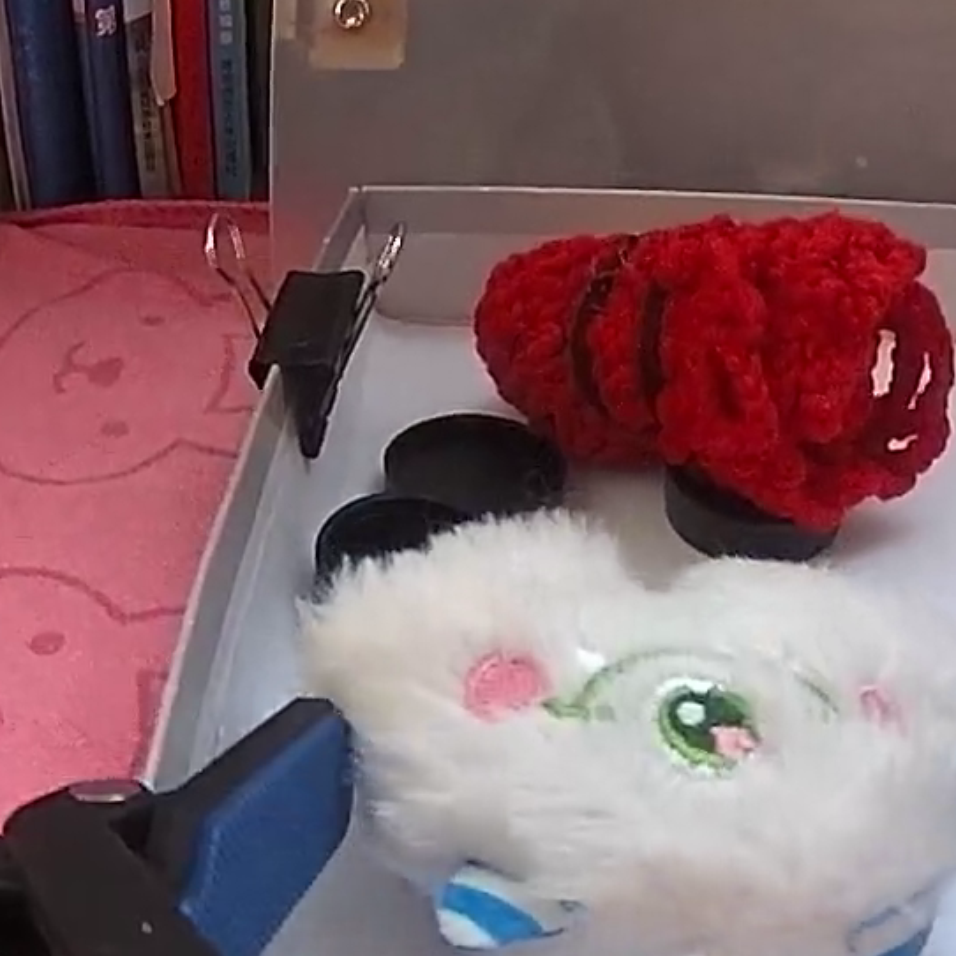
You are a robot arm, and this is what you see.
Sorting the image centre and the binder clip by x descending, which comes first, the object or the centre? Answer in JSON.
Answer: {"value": "the centre"}
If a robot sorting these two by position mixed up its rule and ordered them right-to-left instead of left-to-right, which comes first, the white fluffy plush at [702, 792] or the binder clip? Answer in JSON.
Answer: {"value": "the white fluffy plush"}
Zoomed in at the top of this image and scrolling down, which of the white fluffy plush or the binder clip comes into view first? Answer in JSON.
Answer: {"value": "the binder clip"}
